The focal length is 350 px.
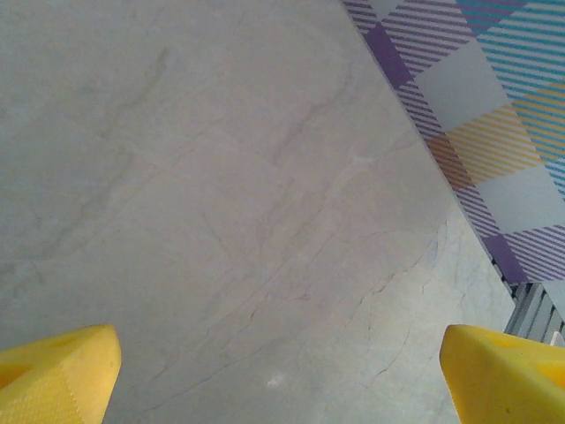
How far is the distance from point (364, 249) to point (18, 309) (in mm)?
276

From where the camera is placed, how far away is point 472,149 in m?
0.471

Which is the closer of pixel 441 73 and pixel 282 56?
pixel 282 56

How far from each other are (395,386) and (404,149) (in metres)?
0.256

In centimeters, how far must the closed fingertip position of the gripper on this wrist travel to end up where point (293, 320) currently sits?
20.0

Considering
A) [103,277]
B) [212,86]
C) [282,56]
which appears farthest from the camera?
[282,56]

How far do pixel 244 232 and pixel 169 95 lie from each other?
0.123 metres

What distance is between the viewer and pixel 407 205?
15.29 inches

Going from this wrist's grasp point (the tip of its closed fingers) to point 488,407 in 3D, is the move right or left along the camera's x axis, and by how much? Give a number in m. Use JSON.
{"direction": "right", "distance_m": 0.045}

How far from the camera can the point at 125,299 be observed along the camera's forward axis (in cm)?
22.7

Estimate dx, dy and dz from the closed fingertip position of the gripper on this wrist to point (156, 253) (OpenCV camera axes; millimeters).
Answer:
(-85, -7, 150)

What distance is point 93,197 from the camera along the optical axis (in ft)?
0.754

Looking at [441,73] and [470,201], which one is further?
[470,201]

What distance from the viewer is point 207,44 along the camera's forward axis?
300 millimetres

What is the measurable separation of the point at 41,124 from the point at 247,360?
0.710 feet

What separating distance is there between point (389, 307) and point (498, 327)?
192 millimetres

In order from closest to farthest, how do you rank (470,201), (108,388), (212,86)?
(108,388), (212,86), (470,201)

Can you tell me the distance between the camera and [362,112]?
384mm

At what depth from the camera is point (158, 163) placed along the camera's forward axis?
25.7 cm

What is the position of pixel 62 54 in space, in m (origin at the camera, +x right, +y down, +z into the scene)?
(-0.150, -0.110, 0.238)

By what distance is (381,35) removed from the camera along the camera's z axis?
1.547ft

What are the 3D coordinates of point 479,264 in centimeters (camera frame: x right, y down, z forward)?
(25.7, 6.5, 43.6)

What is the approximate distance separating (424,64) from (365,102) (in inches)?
5.29

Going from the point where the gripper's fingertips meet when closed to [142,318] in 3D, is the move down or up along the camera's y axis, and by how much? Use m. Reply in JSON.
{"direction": "down", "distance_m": 0.035}

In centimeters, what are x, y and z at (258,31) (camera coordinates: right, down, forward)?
(-1.8, -17.5, 33.2)

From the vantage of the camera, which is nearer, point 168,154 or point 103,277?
point 103,277

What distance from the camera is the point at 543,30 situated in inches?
14.15
